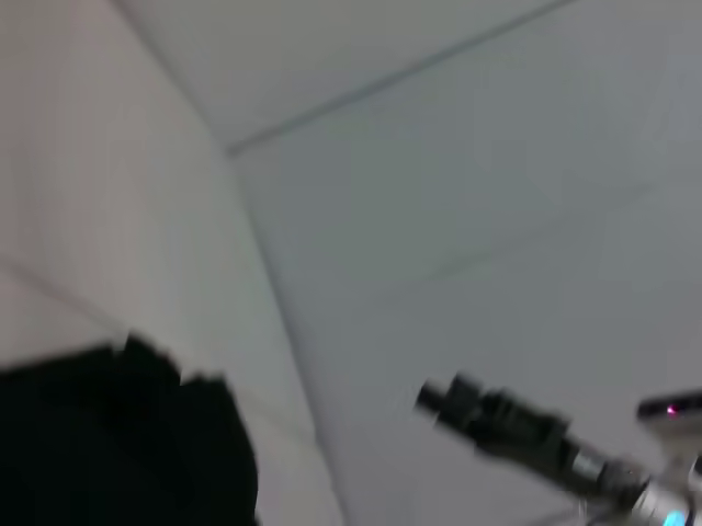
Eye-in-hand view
By my estimate, the point at <364, 238> is 110.1 centimetres from the camera.
The camera sees the point at <244, 395> at a depth of 75.8 centimetres.
Between the point at <364, 238> and the point at <692, 50>, the distance is 61.5 centimetres.
The range from the camera to the point at <126, 294> is 57.3 centimetres.
The estimated depth of the point at <668, 106> from the camera is 106.7 centimetres.
The estimated depth of the point at <44, 359> from the camera is 41.1 centimetres.
Measured from the camera, the point at <25, 102> is 55.1 centimetres away.
Relative to the camera, the point at <692, 50> sits at a depth of 109.8 centimetres.
